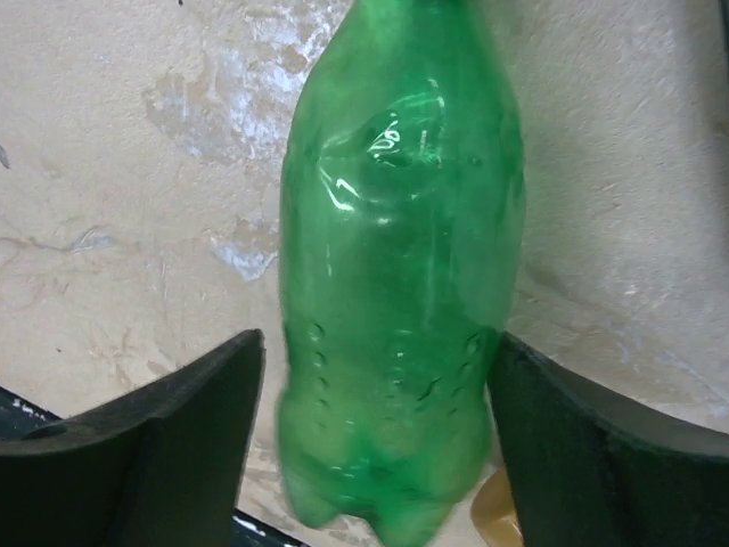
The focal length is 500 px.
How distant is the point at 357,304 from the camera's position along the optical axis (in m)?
0.100

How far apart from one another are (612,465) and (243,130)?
141mm

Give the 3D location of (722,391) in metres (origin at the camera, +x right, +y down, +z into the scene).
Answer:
(0.110, 0.036, 0.147)

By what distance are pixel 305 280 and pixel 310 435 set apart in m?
0.036

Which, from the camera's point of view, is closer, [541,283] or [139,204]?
[541,283]

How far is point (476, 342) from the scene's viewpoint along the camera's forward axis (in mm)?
109

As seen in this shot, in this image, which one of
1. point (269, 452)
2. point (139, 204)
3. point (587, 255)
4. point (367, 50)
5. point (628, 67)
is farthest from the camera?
point (269, 452)

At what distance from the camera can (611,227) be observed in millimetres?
138

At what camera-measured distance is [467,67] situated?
0.094 metres

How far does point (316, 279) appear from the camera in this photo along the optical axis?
4.05 inches

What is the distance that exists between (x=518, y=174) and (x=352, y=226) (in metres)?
0.038

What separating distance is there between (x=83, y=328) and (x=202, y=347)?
0.209ft

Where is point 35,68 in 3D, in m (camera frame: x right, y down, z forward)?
(-0.117, -0.073, 0.178)

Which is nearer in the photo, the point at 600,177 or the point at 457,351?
the point at 457,351

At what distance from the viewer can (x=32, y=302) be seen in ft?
0.760

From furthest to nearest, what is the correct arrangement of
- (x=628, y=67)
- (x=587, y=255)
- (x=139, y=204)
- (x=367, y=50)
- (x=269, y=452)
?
(x=269, y=452) → (x=139, y=204) → (x=587, y=255) → (x=628, y=67) → (x=367, y=50)

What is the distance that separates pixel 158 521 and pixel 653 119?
0.462 feet

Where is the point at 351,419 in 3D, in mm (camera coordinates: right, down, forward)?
(-3, 32, 107)

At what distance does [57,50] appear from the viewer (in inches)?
6.79

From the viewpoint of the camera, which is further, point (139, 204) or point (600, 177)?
point (139, 204)

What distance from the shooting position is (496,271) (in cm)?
10.7

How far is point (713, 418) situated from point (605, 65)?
114mm

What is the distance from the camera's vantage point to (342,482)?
0.113 m
